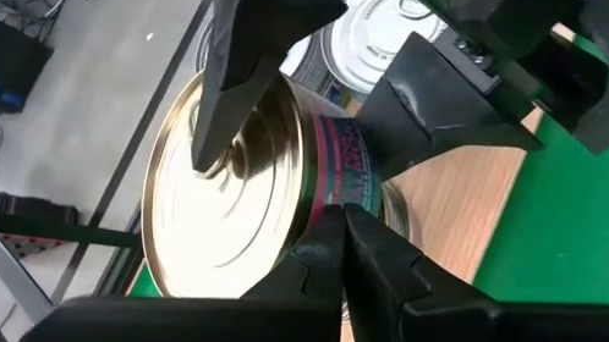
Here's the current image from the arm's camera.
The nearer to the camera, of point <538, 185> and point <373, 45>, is point <373, 45>.
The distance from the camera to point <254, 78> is 0.099 m.
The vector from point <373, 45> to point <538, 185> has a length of 0.136 m.
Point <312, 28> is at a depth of 0.088 m.
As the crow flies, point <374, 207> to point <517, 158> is 0.119 m.
